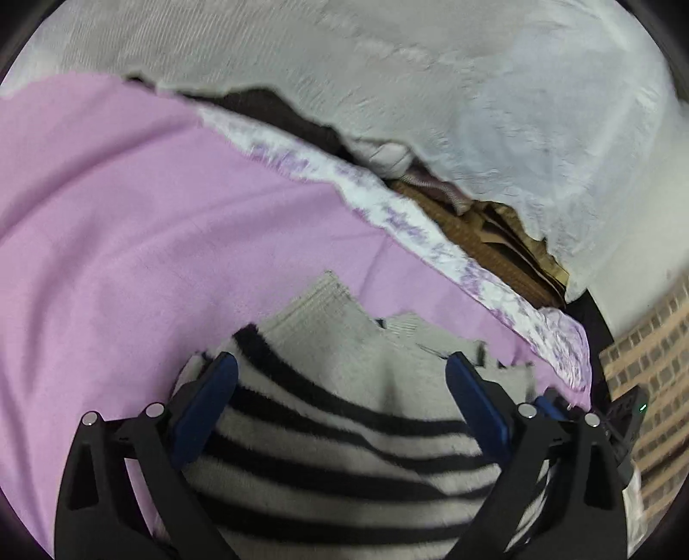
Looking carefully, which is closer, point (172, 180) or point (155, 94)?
point (172, 180)

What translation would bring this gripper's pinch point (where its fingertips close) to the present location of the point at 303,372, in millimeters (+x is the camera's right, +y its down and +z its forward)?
(-20, 13, 6)

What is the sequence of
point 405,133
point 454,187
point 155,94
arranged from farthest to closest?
1. point 454,187
2. point 405,133
3. point 155,94

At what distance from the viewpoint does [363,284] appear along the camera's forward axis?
208mm

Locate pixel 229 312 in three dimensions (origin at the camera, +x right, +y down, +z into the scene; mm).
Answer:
(-64, 17, 142)

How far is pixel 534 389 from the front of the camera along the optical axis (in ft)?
0.833

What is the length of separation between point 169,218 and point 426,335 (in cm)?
21.7

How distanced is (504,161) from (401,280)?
31.3cm

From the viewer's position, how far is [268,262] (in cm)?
17.5

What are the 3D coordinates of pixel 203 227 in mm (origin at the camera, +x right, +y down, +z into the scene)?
(-93, -38, 158)

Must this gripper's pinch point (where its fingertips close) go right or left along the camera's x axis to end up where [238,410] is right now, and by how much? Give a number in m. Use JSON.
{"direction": "left", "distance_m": 0.048}

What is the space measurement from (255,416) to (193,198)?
0.500ft

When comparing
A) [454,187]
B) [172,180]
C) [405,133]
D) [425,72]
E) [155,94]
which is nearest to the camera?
[172,180]

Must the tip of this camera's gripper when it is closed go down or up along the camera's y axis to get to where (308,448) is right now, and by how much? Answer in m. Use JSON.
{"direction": "down", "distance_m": 0.047}

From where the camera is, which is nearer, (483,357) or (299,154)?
(483,357)

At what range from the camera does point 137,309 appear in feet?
0.356

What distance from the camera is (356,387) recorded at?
0.497ft

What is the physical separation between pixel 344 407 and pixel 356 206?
191 millimetres

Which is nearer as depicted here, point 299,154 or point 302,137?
point 299,154

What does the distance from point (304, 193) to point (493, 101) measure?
0.333 meters

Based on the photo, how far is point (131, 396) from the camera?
84mm

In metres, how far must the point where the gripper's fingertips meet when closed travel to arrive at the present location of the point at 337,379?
0.026

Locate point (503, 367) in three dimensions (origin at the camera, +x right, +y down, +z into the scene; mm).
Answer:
(183, 94, 250)

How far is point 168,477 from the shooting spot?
39 mm

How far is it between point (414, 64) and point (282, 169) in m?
0.254

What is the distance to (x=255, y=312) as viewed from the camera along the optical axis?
0.151 metres

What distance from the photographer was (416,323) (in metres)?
0.213
